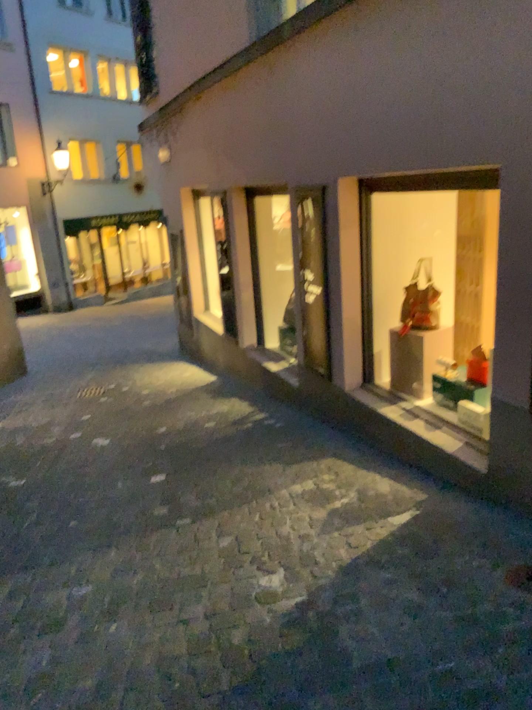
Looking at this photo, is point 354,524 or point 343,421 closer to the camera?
point 354,524

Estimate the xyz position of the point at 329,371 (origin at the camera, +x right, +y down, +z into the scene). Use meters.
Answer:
(0.49, 0.18, 4.43)

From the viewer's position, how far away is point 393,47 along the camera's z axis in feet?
10.4

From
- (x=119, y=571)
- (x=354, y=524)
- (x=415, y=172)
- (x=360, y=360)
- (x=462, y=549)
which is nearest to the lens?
(x=462, y=549)

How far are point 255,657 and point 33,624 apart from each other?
3.13 feet

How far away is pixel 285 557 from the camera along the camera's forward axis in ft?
8.61

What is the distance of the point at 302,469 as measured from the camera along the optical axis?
145 inches

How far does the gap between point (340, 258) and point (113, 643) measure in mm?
2792

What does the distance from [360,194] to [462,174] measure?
1.08m

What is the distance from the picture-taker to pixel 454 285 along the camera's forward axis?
4.46 m

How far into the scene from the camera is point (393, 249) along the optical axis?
4195mm

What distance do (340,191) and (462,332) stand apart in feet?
4.94

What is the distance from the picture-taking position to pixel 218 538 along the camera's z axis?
9.43ft

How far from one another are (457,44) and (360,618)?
2.48 metres

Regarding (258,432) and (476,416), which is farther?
(258,432)

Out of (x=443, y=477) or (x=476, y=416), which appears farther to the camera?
(x=476, y=416)

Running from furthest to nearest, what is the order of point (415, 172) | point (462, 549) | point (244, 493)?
point (244, 493) → point (415, 172) → point (462, 549)

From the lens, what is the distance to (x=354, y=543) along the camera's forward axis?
2670 millimetres

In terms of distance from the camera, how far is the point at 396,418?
377 cm

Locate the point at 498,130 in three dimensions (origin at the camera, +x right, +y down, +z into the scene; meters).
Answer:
(1.01, -0.93, 2.55)

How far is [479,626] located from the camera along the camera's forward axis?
6.55 feet

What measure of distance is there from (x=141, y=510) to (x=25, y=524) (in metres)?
0.65

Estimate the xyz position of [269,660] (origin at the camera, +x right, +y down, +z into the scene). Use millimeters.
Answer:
(13, 1023, 1931)
